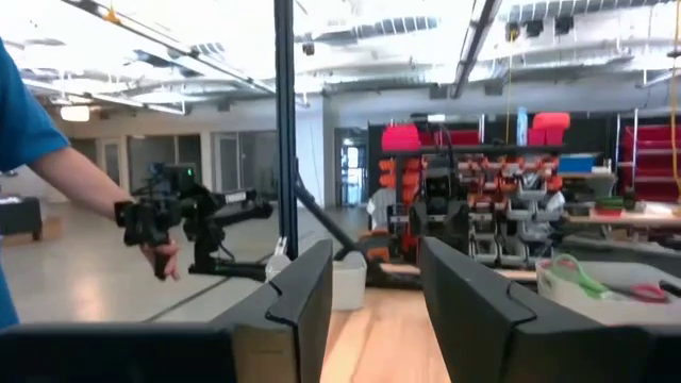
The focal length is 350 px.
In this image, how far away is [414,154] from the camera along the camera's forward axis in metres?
2.650

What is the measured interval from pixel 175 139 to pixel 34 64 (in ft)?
6.115

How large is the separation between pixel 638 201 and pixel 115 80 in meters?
6.095

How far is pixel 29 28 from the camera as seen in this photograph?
372.7 centimetres

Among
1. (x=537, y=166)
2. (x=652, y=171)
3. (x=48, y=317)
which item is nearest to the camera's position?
(x=537, y=166)

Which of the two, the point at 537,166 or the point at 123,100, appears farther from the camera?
the point at 123,100

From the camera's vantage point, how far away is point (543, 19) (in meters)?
3.739

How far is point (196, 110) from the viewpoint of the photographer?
5.158m

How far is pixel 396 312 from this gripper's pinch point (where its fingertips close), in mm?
582

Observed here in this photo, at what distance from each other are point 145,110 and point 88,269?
2592 millimetres

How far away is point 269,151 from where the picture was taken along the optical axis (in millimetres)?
5143

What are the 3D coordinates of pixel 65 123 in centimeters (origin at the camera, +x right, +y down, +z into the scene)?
(-414.8, -104.0, 509.6)

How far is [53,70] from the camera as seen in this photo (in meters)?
4.547

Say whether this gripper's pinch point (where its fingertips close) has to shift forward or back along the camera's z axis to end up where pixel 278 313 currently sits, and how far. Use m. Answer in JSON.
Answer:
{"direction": "back", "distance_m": 0.048}

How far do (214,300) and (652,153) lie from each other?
478.4 centimetres

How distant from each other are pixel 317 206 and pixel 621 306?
0.579 metres

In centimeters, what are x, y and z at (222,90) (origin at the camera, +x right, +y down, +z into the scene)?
(-178.4, -153.3, 513.0)

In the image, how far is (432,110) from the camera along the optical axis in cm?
494.4

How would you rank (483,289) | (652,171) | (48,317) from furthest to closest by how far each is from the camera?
(652,171), (48,317), (483,289)

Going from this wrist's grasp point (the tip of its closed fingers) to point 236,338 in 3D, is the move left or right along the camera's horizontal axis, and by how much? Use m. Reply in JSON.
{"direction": "left", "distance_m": 0.021}

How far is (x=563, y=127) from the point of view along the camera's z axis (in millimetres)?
2087

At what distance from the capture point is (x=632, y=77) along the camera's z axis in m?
4.325

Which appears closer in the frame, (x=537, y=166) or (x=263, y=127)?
(x=537, y=166)

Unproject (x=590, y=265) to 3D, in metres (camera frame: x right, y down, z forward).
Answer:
(0.473, 0.138, 0.649)

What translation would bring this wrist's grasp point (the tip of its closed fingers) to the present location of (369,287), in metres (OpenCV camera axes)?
(0.052, 0.195, 0.666)

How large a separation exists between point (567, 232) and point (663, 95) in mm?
3742
